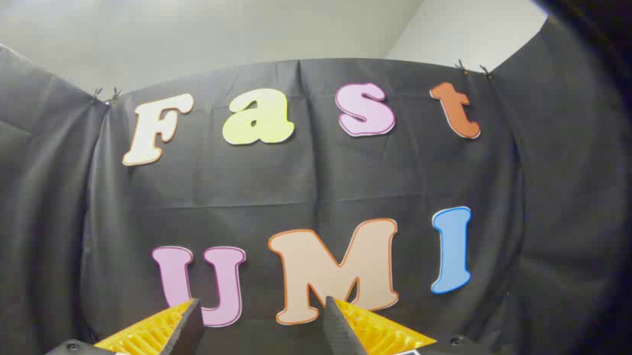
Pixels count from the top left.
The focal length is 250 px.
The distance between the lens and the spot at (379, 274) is 612 mm.
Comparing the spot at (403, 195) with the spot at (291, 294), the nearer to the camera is the spot at (291, 294).
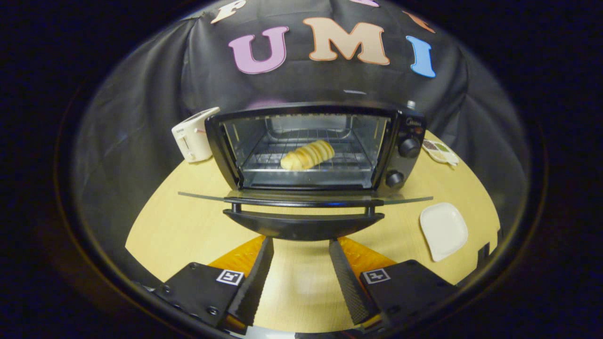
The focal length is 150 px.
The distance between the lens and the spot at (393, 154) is 220 mm.
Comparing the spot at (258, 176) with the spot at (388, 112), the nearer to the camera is the spot at (388, 112).
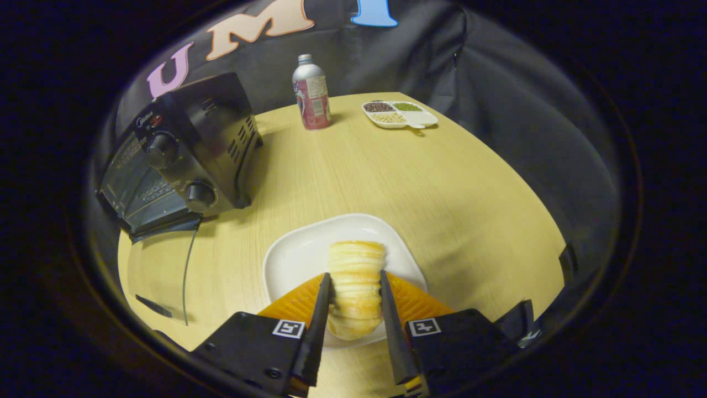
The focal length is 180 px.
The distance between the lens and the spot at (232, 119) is 179 mm.
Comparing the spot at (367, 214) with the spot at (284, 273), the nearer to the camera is the spot at (284, 273).
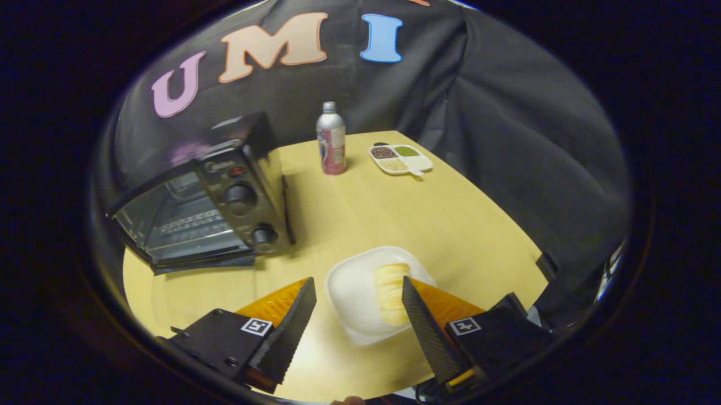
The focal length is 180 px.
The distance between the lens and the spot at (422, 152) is 543 mm.
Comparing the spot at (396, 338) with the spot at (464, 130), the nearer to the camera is the spot at (396, 338).
